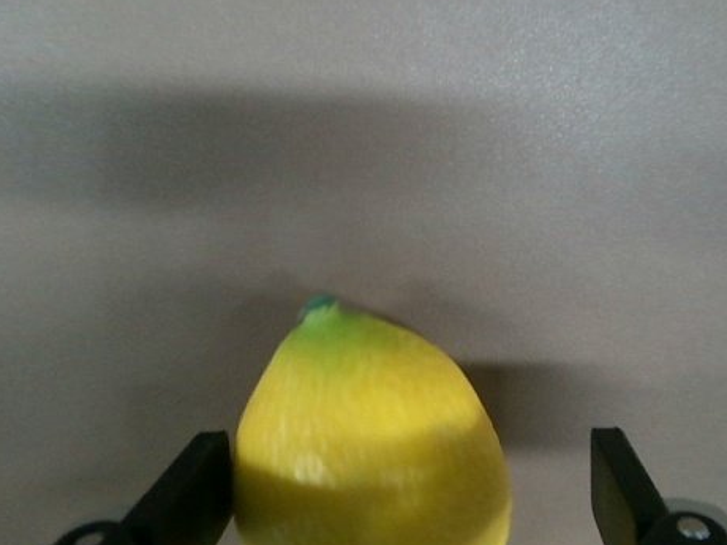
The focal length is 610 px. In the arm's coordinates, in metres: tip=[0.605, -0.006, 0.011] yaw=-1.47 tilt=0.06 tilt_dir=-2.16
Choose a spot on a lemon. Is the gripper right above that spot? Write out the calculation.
Lemon: at (373, 474)
Spot straight below the gripper: (412, 438)
Error right in the picture ≈ -0.007 m
Error up in the picture ≈ 0.012 m, ignoring height (the point only appears below the landing spot because of the viewpoint)
Picture right, in the arm's axes = (cos(yaw), sin(yaw)) = (cos(-1.47), sin(-1.47)) = (0.101, -0.995)
Picture up, in the arm's axes = (-sin(yaw), cos(yaw)) = (0.995, 0.101)
Move = error right × picture right + error up × picture up = -0.007 × (0.101, -0.995) + 0.012 × (0.995, 0.101) = (0.011, 0.008) m
Target = tip + move = (0.605, -0.006) + (0.011, 0.008) = (0.616, 0.002) m
Distance to move = √(0.011² + 0.008²) = 0.014 m
Lined up (within 0.02 m)? 0.014 < 0.02, so yes
